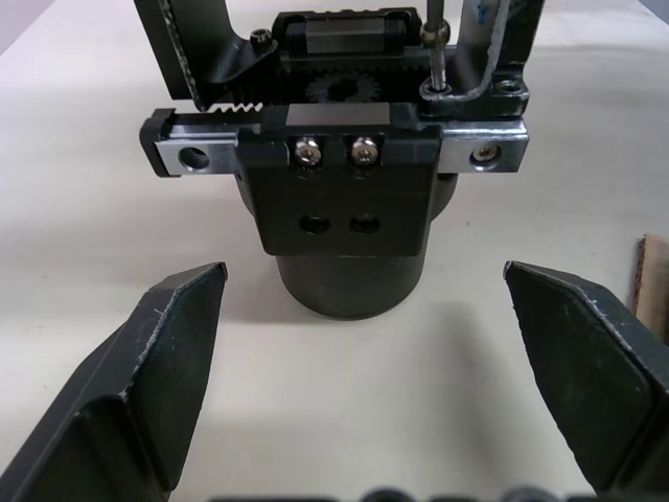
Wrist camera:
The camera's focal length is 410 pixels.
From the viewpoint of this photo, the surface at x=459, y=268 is 127 millimetres away.
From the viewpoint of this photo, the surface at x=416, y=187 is 72 millimetres away.
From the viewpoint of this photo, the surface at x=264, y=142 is 69 millimetres away.
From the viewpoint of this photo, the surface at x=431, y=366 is 107 millimetres away.
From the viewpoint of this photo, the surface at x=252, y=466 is 93 millimetres away.
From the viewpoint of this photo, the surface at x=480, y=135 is 73 millimetres away.
